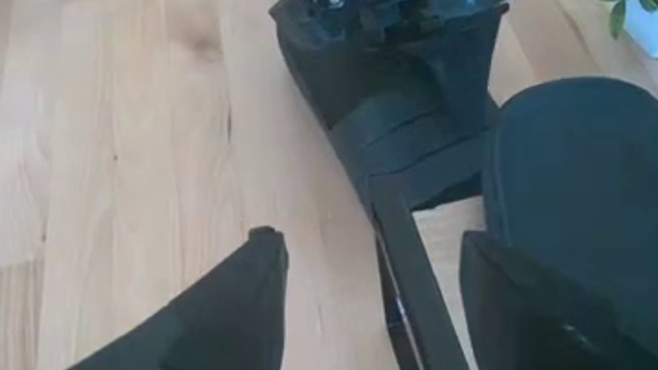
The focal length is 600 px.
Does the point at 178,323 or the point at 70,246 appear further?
the point at 70,246

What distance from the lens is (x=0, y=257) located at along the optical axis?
1.340 feet

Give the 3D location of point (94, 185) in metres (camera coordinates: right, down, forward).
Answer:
(-0.172, 0.000, 0.434)

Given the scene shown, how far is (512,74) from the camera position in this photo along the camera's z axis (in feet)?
1.517

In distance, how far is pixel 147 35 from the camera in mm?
513

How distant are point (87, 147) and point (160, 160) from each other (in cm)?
6.2

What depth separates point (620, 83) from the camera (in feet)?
0.755

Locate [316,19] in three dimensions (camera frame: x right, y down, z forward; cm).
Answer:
(-0.7, -8.9, 31.7)

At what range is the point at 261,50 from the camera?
1.620ft

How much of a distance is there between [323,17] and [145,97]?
0.218 metres

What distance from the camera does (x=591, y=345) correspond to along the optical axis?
6.6 centimetres

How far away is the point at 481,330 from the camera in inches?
3.76

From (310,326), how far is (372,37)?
0.178 meters

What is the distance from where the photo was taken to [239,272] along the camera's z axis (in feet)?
0.283

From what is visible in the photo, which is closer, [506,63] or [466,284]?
[466,284]

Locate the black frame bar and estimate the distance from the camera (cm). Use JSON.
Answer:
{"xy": [404, 286], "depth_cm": 19.4}

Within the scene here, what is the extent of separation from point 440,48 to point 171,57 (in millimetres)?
264

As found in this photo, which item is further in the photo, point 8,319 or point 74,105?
point 74,105
